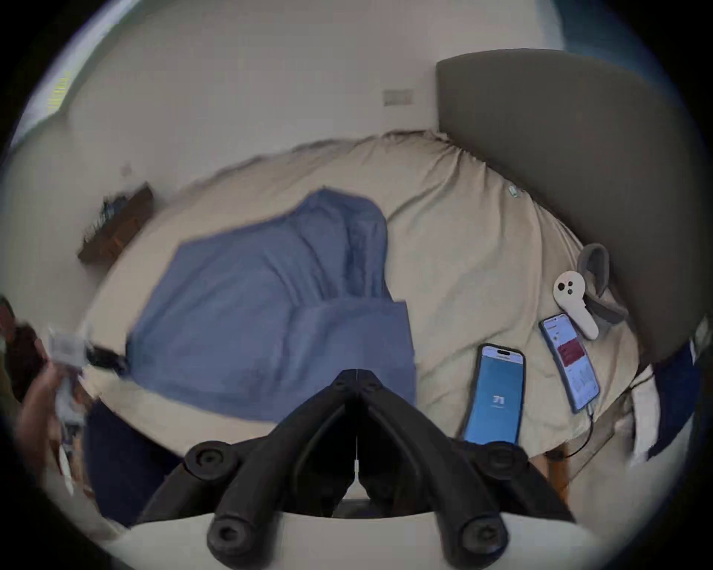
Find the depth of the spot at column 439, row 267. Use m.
0.355 metres or so.
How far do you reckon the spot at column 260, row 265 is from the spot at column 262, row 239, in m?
About 0.089 metres.
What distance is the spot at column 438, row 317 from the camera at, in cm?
About 30.0 centimetres.
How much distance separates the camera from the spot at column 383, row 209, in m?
0.487 metres.
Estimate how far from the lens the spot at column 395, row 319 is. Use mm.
I'd estimate 299 millimetres.
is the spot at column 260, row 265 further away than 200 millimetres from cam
yep
